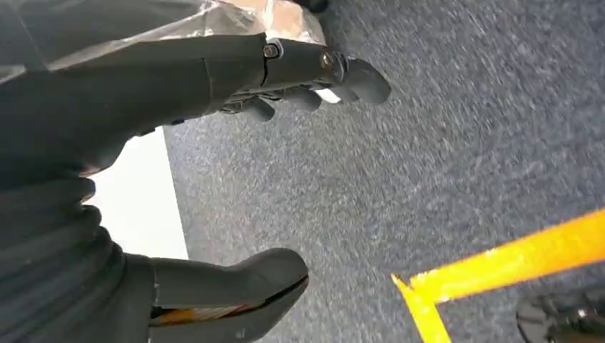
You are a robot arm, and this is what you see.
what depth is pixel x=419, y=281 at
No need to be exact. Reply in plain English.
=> The z-distance from the camera to pixel x=419, y=281 is 0.65 metres.
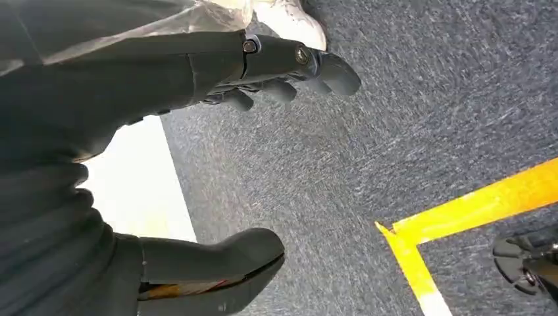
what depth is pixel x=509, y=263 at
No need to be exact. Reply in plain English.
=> The z-distance from the camera to pixel x=509, y=263 is 0.50 metres.
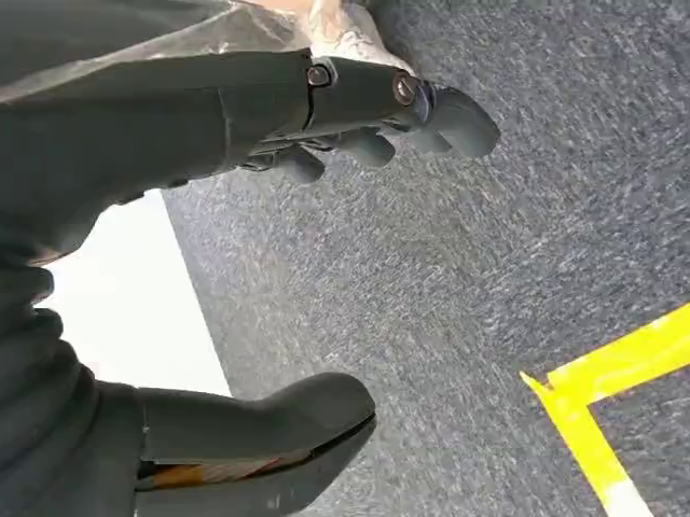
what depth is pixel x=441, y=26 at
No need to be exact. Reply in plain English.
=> The z-distance from the camera to pixel x=441, y=26 is 0.78 metres.
